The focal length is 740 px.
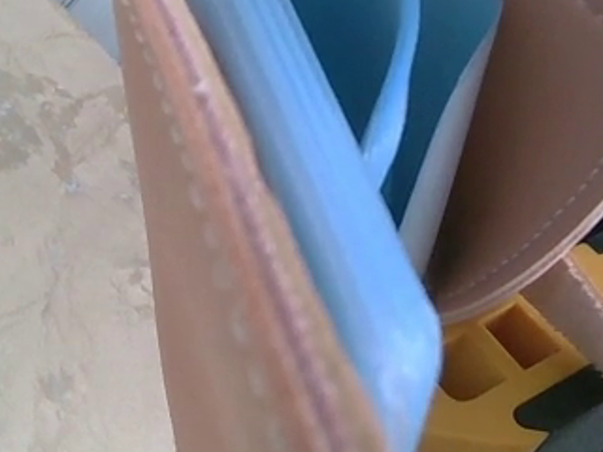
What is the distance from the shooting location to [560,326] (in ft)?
0.422

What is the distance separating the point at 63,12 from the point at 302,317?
2.087 feet

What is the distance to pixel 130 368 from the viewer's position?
45.4 cm

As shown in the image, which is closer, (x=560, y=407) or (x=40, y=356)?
(x=560, y=407)

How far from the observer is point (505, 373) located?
0.404ft

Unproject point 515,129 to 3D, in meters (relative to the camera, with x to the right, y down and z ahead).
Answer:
(0.030, -0.014, 0.106)

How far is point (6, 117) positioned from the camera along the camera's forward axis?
0.496m

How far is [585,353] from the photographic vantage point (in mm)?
125

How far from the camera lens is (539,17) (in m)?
0.096

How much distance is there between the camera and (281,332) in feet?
0.200

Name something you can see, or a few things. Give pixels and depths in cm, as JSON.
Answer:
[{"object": "card holder", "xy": [253, 164], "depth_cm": 6.9}]

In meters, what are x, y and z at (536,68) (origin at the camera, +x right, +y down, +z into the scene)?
(0.031, -0.021, 0.099)

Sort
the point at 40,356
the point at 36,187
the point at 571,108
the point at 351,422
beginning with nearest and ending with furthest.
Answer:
the point at 351,422 → the point at 571,108 → the point at 40,356 → the point at 36,187

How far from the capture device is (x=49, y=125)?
52.7 cm

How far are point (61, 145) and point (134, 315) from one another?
0.139 meters

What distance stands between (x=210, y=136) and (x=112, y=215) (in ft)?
1.550

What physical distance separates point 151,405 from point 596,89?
398mm

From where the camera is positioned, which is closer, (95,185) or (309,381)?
(309,381)
